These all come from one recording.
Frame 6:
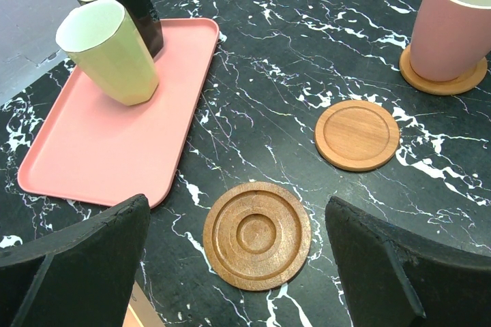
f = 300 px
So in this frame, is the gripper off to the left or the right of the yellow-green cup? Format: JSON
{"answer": "right"}
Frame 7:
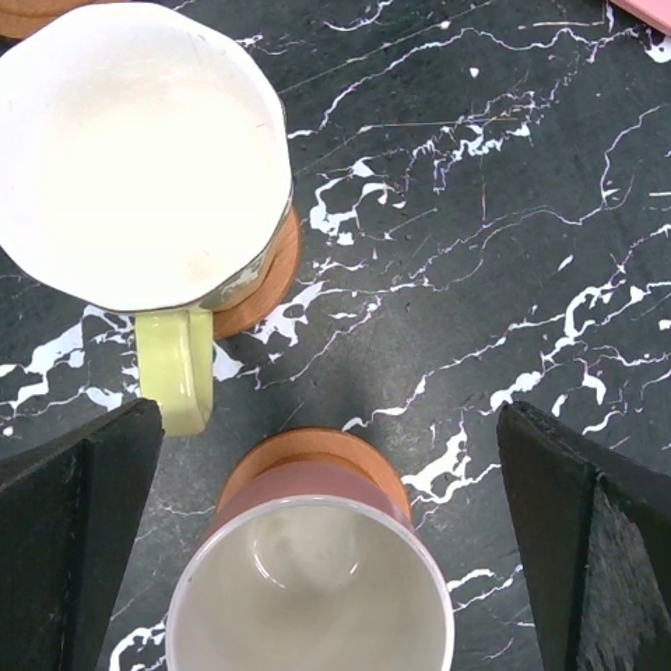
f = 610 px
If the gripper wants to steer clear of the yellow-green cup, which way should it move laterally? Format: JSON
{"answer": "right"}
